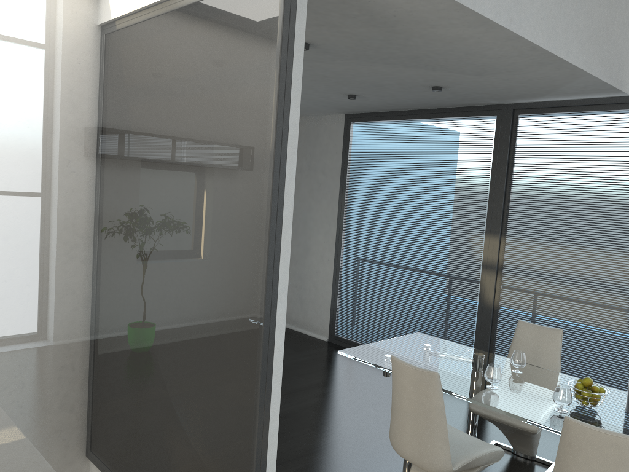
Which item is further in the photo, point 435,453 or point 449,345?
point 449,345

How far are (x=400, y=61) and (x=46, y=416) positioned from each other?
9.82ft

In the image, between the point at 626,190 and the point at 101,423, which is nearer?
the point at 101,423

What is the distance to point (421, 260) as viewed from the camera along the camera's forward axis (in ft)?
18.4

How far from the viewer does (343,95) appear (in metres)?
5.10

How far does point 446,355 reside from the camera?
148 inches

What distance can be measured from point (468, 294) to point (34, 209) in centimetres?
442

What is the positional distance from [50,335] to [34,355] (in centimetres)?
6

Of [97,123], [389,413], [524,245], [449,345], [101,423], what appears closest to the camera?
[97,123]

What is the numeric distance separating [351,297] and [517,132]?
258 cm

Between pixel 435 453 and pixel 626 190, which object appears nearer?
pixel 435 453

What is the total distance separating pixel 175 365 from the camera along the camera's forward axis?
1819mm

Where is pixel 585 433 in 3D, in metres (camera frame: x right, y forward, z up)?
(1.09, 2.19, -0.79)

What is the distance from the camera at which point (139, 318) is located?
1708 millimetres

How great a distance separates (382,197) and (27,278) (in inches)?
188

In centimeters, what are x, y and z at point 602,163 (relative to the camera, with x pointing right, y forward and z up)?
(231, 437, 58)

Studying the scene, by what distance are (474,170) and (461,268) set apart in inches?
37.3

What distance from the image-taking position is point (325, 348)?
20.6 ft

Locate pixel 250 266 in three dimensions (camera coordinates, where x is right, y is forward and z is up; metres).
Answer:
(-0.23, 1.99, -0.11)

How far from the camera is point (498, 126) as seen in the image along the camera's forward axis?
497 centimetres

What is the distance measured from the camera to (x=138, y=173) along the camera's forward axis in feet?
5.42

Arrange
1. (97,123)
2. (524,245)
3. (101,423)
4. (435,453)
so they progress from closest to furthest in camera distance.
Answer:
(97,123) < (101,423) < (435,453) < (524,245)

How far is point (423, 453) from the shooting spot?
2812 mm
